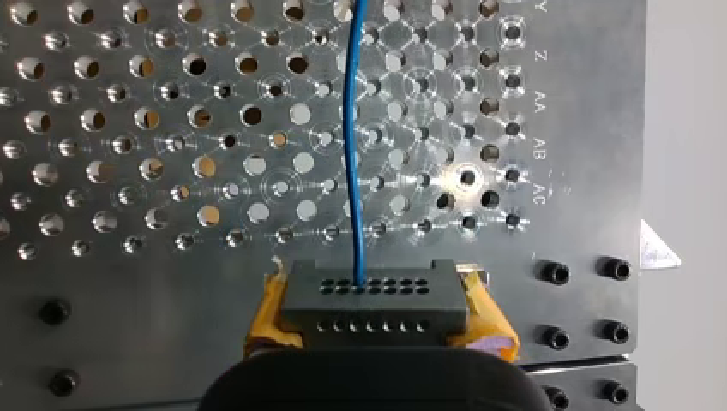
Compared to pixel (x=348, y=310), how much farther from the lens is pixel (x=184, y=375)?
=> 0.111m
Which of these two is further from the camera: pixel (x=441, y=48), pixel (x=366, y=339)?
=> pixel (x=441, y=48)
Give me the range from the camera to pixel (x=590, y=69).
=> 0.225m
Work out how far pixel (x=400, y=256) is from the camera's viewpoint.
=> 0.224m
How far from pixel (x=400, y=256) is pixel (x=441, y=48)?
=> 0.089m
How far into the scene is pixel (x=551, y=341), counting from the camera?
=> 0.235m
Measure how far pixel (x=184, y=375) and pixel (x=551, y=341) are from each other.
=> 0.162m
